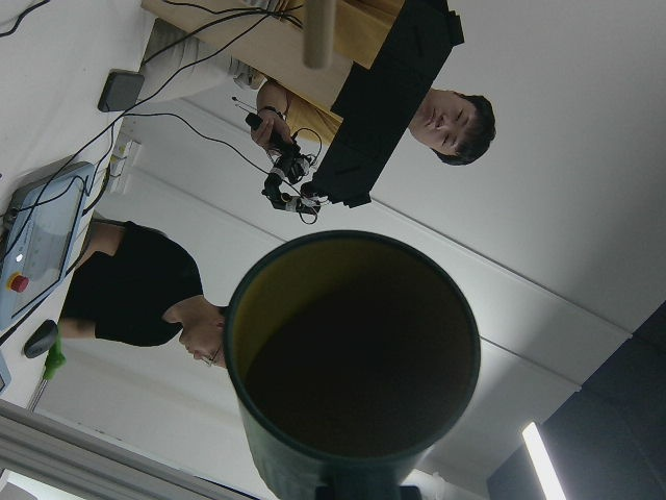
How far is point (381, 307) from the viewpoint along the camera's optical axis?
0.170 metres

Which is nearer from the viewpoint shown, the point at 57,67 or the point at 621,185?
the point at 57,67

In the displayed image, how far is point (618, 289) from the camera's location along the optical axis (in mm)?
2603

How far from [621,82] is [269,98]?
1671 mm

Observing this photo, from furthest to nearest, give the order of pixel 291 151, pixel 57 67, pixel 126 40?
pixel 291 151
pixel 126 40
pixel 57 67

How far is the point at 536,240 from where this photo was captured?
2500mm

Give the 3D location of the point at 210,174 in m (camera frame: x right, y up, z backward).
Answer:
(-0.611, 0.389, -2.408)

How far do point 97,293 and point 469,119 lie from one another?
1.292 m

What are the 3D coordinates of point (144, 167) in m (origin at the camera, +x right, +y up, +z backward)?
(-0.940, 0.425, -2.402)

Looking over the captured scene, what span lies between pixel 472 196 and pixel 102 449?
2.182 meters

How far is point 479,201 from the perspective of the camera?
7.953 ft

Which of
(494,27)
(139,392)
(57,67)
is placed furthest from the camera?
(139,392)

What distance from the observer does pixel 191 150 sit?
7.751 ft

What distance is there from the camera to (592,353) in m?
2.791

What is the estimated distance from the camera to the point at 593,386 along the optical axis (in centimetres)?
289.4

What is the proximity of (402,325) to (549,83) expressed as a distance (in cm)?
234.2

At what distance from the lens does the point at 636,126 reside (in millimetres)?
2235

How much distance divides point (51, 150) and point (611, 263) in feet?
8.530

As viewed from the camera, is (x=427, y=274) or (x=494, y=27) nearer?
(x=427, y=274)

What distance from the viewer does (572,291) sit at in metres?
2.617

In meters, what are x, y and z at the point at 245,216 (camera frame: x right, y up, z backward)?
(-0.456, 0.189, -2.495)

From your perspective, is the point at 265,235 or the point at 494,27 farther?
the point at 265,235

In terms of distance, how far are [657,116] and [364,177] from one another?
1.918 metres
